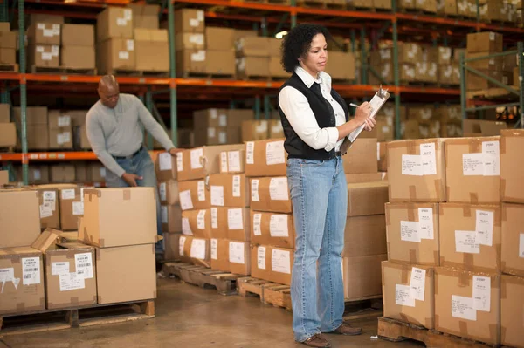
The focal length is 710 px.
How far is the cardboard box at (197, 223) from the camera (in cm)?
690.6
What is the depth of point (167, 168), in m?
7.508
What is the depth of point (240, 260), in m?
6.176
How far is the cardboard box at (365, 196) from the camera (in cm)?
487.5
